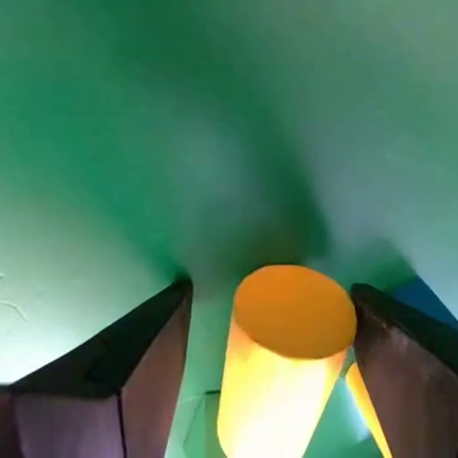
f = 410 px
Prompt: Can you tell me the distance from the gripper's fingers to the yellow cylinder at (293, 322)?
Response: approximately 1.8 cm

